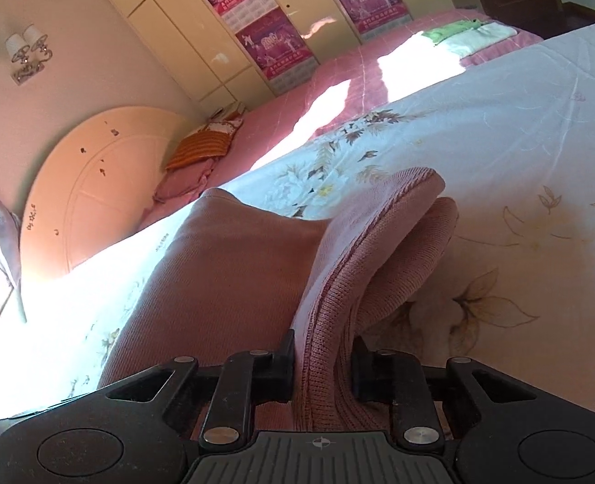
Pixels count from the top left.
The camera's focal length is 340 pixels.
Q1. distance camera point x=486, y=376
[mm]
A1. 73 millimeters

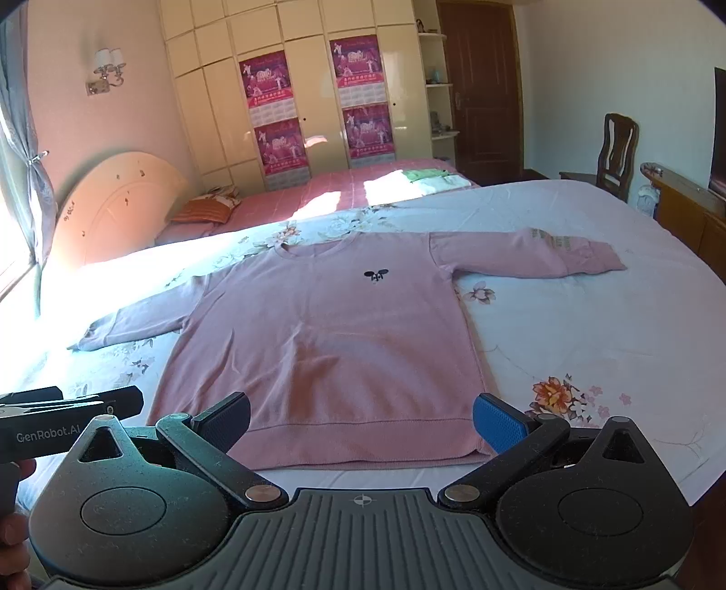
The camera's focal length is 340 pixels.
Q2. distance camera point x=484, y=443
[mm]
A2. 328 millimeters

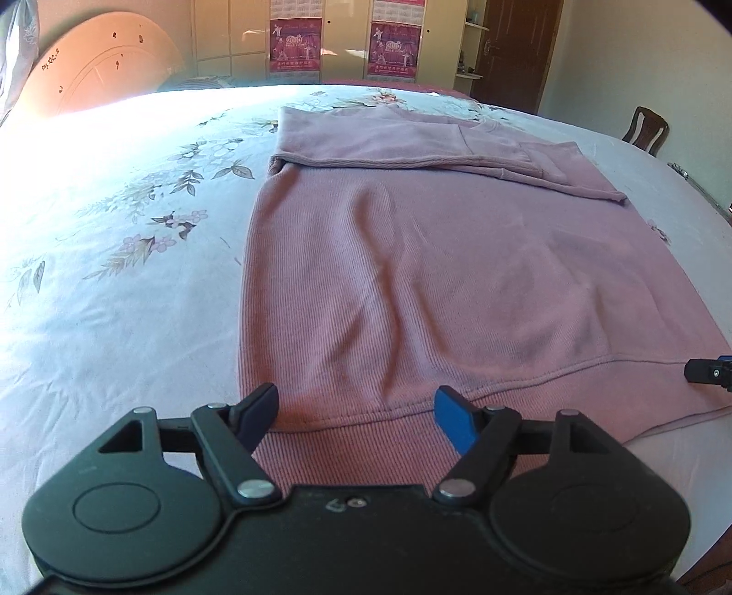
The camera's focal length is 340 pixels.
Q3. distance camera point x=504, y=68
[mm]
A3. 2480 millimeters

